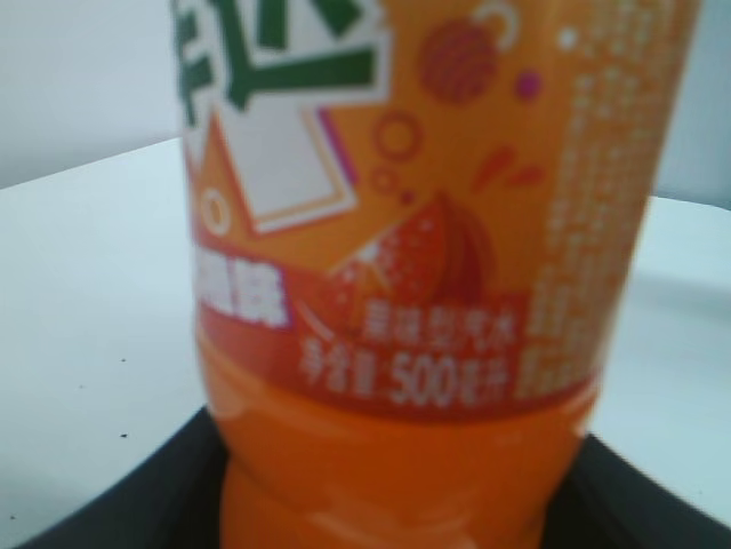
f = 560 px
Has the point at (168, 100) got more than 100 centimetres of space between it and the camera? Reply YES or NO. NO
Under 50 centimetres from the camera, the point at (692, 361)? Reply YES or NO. YES
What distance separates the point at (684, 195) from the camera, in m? Somewhere near 0.538 metres.
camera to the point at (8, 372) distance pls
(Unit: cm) Roughly 26.9 centimetres.
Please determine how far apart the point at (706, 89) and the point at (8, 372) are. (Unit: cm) Around 56.0 centimetres, point to point.
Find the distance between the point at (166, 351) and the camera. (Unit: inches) Maybe 11.7 inches.
